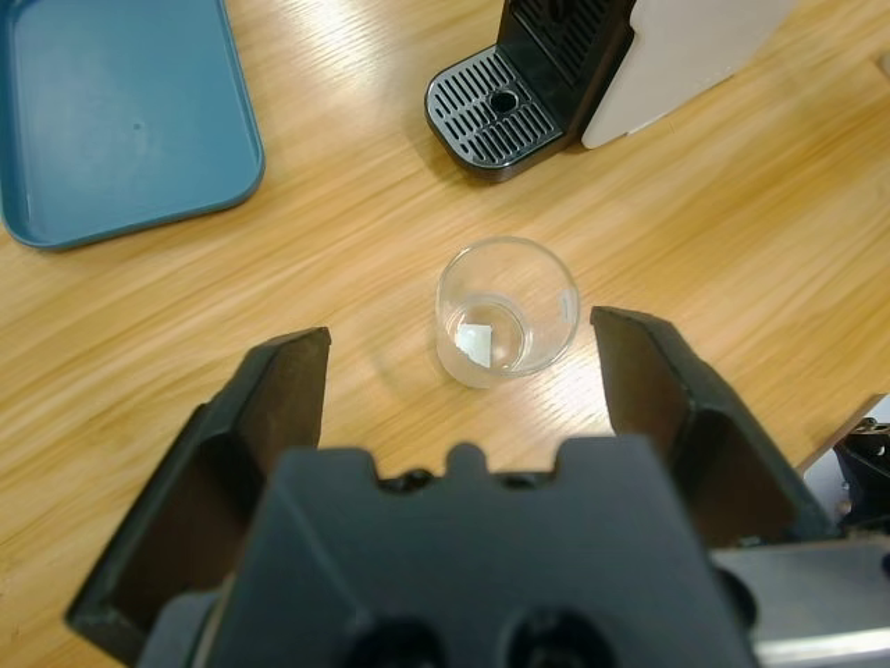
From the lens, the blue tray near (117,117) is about 28.1 cm away.
